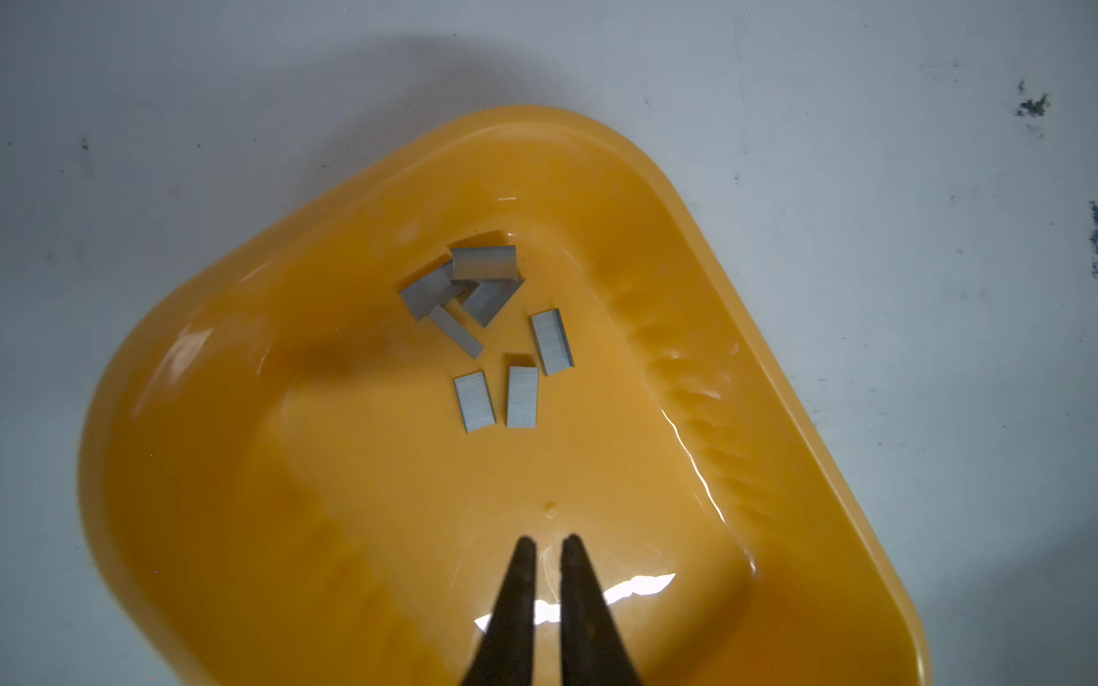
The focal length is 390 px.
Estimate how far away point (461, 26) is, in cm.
16.3
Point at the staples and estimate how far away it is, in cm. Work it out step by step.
Location: (473, 409)
Edges: (468, 375), (481, 427)
Size in the image = sqrt((481 - 468)^2 + (427 - 375)^2) = 54 px
Actual size ≈ 2.1 cm
Depth = focal length * actual size / size in the image = 390 * 2.1 / 54 = 15.2 cm
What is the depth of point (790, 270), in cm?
19.7
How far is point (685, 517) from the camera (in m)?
0.180
